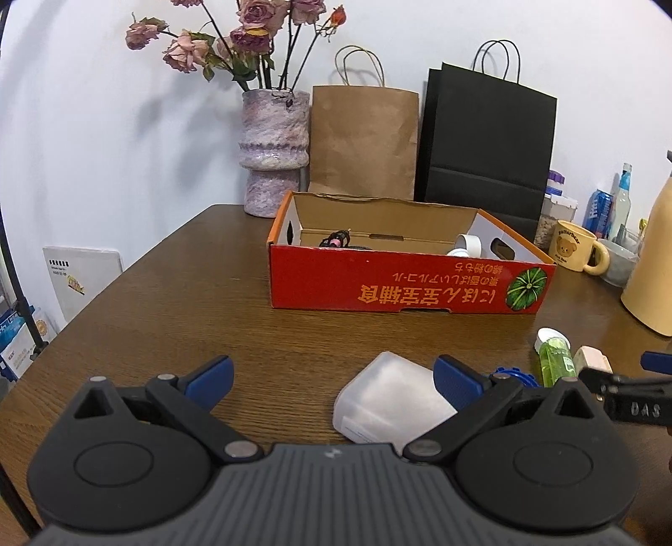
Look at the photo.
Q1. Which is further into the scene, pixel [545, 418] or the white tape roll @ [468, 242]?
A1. The farther one is the white tape roll @ [468, 242].

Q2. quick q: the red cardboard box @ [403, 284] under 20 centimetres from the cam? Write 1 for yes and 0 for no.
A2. 0

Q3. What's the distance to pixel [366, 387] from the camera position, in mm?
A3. Maybe 179 millimetres.

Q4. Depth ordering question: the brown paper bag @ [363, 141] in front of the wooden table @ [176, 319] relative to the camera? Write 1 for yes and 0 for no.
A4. 0

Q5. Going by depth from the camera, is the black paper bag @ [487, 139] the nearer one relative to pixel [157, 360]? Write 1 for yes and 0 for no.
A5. 0

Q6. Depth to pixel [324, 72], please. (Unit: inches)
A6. Roughly 21.4 inches.

